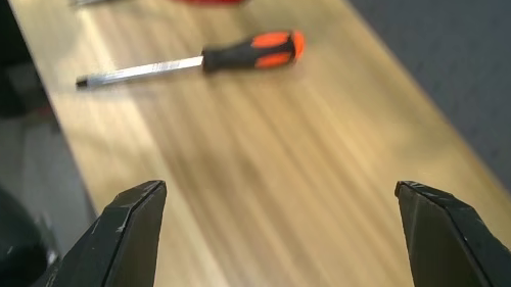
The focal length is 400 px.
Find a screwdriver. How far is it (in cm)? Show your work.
Pixel: (273, 49)
Opposite edges: (76, 82), (303, 44)
Size in the image = √((303 - 76)² + (82 - 44)²) = 230 px
Physical size ≈ 17.9 cm
Depth = focal length · physical size / size in the image = 400 · 17.9 / 230 = 31.1 cm
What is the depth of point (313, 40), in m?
0.364
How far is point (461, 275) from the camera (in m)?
0.087
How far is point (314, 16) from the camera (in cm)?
38.1
